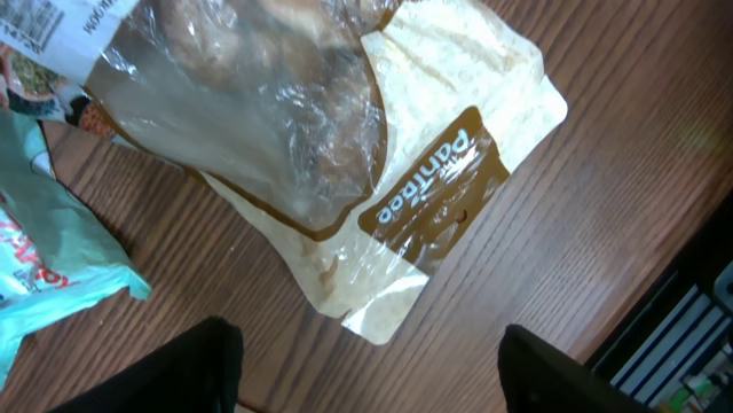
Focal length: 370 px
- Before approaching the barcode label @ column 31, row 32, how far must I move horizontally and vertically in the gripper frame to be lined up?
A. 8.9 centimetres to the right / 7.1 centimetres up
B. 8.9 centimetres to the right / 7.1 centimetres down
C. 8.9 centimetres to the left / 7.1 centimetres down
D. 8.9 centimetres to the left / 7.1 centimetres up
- D
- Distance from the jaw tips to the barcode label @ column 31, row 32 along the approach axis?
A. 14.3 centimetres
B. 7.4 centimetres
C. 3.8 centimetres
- C
